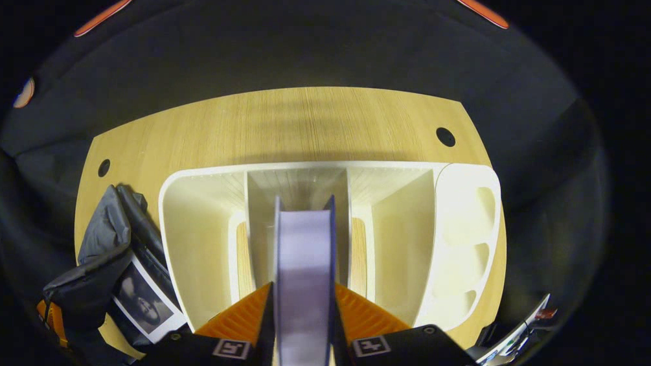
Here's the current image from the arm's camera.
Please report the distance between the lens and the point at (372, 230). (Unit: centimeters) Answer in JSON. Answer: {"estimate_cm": 32.2}
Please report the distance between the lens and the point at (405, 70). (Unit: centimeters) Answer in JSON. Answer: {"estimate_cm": 33.6}
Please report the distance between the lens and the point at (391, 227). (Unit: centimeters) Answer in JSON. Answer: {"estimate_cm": 25.8}
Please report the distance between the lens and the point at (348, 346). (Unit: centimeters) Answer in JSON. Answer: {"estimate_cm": 6.2}
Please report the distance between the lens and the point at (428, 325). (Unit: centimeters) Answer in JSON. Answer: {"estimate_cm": 6.6}
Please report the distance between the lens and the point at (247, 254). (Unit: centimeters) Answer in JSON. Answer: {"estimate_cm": 28.7}
